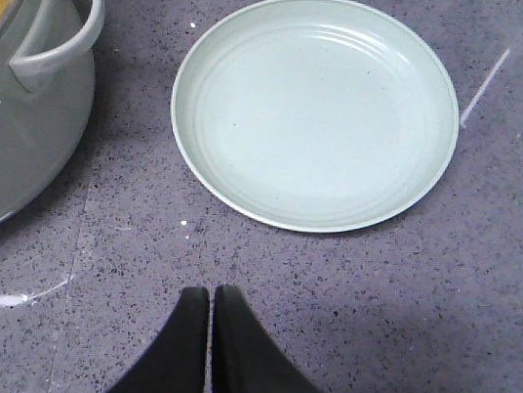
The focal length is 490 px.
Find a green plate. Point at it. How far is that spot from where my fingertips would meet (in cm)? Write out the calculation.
Where the fingertips would meet: pixel (213, 323), depth ≈ 12.0 cm
Green plate: pixel (315, 110), depth ≈ 35.7 cm
Ahead = object depth - fingertip depth = 35.7 - 12.0 = 23.7 cm
Right of the fingertips ≈ 7.5 cm
Down from the fingertips ≈ -9.6 cm
Straight-line distance = √(ahead² + right² + down²) = √(23.7² + 7.5² + (-9.6)²) = 26.6 cm
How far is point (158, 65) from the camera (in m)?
0.39
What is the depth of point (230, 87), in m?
0.37
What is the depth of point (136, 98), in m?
0.38
